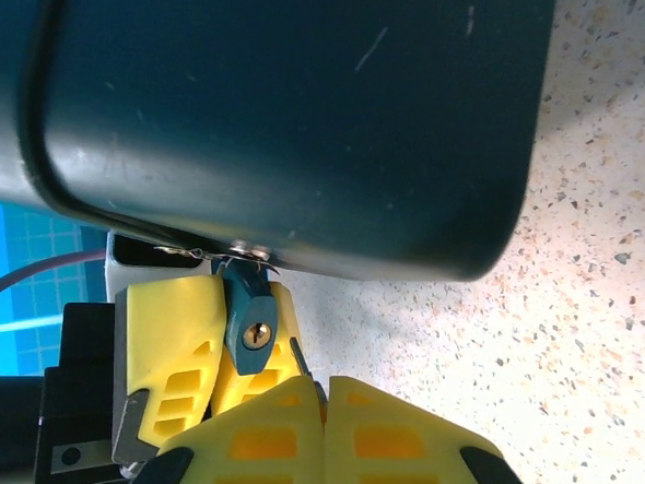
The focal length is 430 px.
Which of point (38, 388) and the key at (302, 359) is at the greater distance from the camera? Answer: Point (38, 388).
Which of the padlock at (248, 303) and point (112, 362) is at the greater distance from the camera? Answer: Point (112, 362).
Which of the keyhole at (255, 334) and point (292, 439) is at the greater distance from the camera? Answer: The keyhole at (255, 334).
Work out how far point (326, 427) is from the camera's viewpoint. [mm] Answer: ~69 millimetres.
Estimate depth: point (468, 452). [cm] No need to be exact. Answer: ~6 centimetres.
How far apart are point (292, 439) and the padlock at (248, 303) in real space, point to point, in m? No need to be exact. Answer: ~0.05 metres.
